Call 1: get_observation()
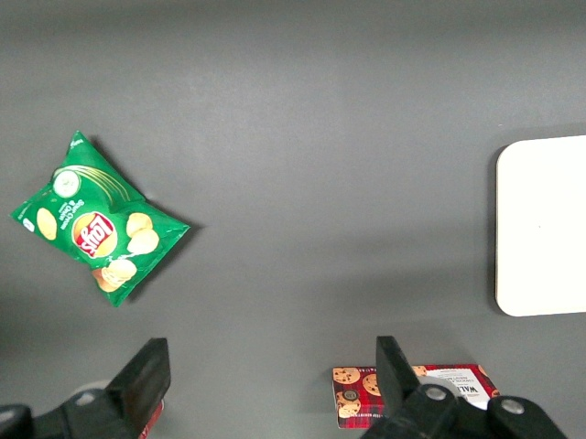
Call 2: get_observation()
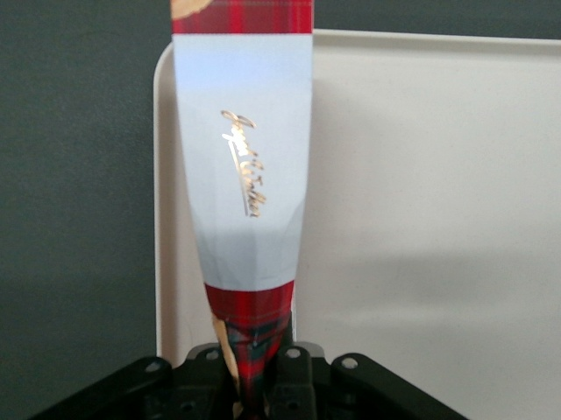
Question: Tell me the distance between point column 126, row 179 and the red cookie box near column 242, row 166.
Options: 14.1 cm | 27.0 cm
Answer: 14.1 cm

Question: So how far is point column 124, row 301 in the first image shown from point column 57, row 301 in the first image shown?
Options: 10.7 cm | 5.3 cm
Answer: 10.7 cm

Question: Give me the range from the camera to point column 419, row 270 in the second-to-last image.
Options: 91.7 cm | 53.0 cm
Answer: 53.0 cm

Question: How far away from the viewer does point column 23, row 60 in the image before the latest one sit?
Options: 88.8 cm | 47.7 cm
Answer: 47.7 cm

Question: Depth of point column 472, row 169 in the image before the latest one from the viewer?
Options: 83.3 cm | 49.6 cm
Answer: 49.6 cm

